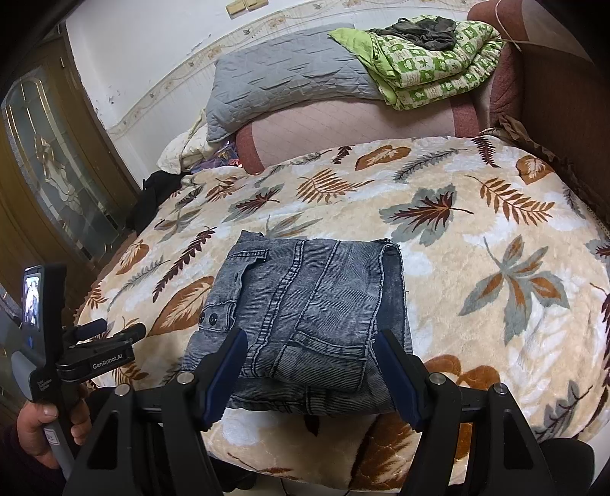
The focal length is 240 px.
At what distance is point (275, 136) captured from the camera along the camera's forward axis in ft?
2.139

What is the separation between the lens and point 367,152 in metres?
0.550

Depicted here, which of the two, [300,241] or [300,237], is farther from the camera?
[300,237]

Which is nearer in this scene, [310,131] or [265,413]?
[265,413]

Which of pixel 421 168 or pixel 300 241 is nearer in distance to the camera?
pixel 300 241

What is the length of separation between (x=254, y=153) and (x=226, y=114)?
0.175m

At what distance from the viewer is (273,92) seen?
21.54 inches

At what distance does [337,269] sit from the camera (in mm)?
250

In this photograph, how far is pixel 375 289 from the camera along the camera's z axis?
0.241 metres

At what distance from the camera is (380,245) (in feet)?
0.834

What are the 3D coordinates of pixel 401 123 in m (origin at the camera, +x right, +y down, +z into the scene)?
(0.263, -0.415, 0.533)

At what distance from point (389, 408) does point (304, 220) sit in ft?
1.121

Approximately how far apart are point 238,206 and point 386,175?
0.362 meters

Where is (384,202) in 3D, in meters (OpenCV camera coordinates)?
(0.130, -0.114, 0.378)

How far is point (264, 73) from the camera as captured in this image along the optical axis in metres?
0.533

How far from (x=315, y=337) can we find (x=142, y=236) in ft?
2.652

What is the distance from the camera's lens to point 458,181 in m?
0.349

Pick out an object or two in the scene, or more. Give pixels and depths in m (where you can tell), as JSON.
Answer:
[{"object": "leaf-print blanket", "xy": [476, 237], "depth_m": 0.262}, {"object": "pink cushion", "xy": [354, 129], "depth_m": 0.586}, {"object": "green patterned quilt", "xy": [438, 64]}, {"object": "grey quilted pillow", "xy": [286, 76], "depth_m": 0.510}, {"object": "dark garment", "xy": [423, 32]}]
